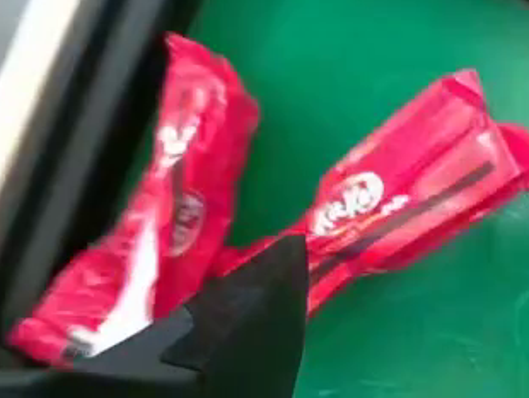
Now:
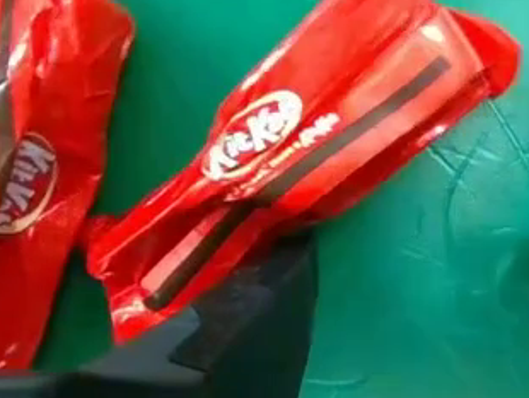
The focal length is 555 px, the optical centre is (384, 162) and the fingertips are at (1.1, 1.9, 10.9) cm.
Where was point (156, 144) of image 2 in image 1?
[270, 197]
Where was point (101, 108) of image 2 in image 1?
[236, 171]
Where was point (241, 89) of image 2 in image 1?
[338, 168]
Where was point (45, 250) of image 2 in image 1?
[191, 270]
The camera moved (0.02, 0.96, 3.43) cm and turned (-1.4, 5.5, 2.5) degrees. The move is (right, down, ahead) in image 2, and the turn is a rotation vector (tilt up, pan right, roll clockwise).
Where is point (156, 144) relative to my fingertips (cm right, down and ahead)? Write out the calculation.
Match in image 1: (270, 197)
Lens distortion: small
Corrected for the turn = (270, 197) rotated by (1.4, -5.5, -2.5) degrees = (215, 190)
Parallax in x = 215 − 156 = 59 px
Pixels from centre = 215 − 384 = -169 px
Depth = (focal length × move right − pixels from centre × move ahead) ÷ parallax = (555 × 0.02 − (-169) × 3.43) ÷ 59 = (11.1 − (-579.67)) ÷ 59 = 590.77 ÷ 59 = 10.0 cm
Right of the camera = (x − centre x) × depth ÷ focal length = (156 − 384) × 10.0 ÷ 555 = -4.1 cm
Down from the camera = (y − centre y) × depth ÷ focal length = (144 − 162) × 10.0 ÷ 555 = -0.3 cm
From the fingertips = (right, down, depth) − fingertips = (-4.1, -0.3, 10.0) − (1.1, 1.9, 10.9) = (-5.2, -2.2, -0.9) cm
Between the fingers? no
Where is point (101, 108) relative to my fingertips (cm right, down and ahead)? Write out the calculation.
Match in image 1: (236, 171)
Lens distortion: small
Corrected for the turn = (236, 171) rotated by (1.4, -5.5, -2.5) degrees = (178, 165)
Parallax in x = 178 − 101 = 77 px
Pixels from centre = 178 − 384 = -206 px
Depth = (focal length × move right − pixels from centre × move ahead) ÷ parallax = (555 × 0.02 − (-206) × 3.43) ÷ 77 = (11.1 − (-706.58)) ÷ 77 = 717.68 ÷ 77 = 9.3 cm
Right of the camera = (x − centre x) × depth ÷ focal length = (101 − 384) × 9.3 ÷ 555 = -4.7 cm
Down from the camera = (y − centre y) × depth ÷ focal length = (108 − 162) × 9.3 ÷ 555 = -0.9 cm
From the fingertips = (right, down, depth) − fingertips = (-4.7, -0.9, 9.3) − (1.1, 1.9, 10.9) = (-5.8, -2.8, -1.6) cm
Between the fingers? no
